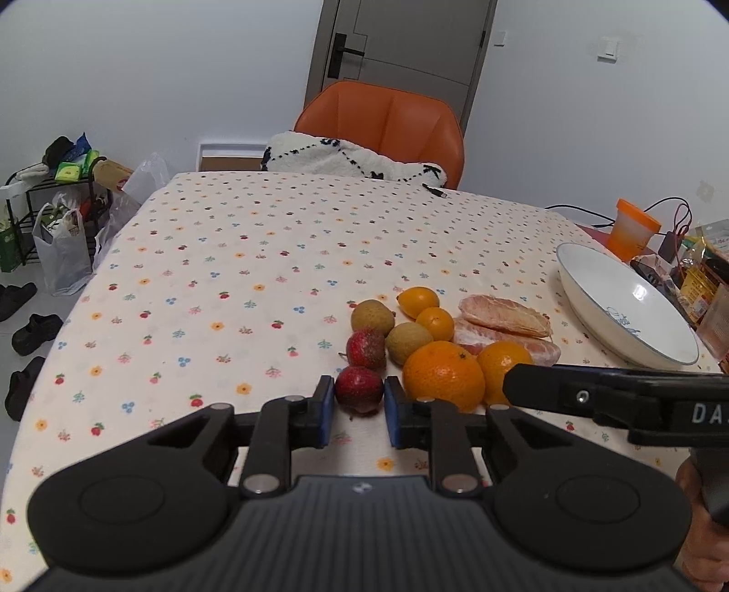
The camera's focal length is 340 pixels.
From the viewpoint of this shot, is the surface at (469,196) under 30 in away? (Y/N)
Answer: Y
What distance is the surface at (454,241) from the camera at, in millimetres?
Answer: Around 367 mm
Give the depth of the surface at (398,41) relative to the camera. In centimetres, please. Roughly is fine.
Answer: Around 129 cm
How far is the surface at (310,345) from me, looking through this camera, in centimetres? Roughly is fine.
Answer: Around 20 cm
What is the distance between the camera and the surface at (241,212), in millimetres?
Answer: Around 327 mm
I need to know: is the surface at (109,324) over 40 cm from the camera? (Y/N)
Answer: N
